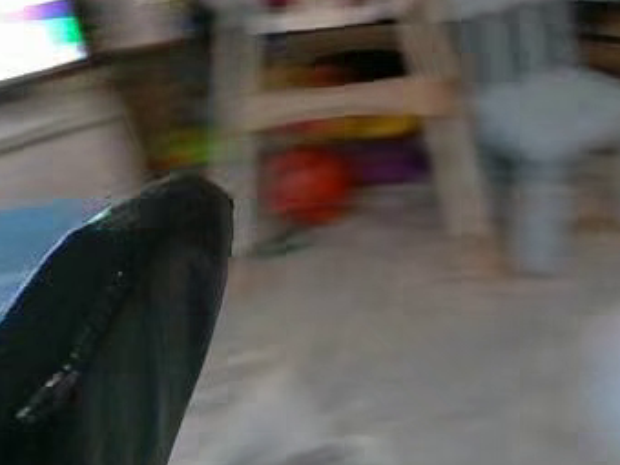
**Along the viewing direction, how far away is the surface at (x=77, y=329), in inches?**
2.6

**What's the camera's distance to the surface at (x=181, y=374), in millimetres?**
92

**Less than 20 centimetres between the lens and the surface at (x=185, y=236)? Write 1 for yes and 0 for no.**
1

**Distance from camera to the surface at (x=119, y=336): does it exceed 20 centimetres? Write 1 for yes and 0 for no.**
0

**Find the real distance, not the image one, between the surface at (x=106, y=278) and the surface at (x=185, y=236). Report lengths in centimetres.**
1.5

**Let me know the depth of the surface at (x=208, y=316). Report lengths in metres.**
0.104

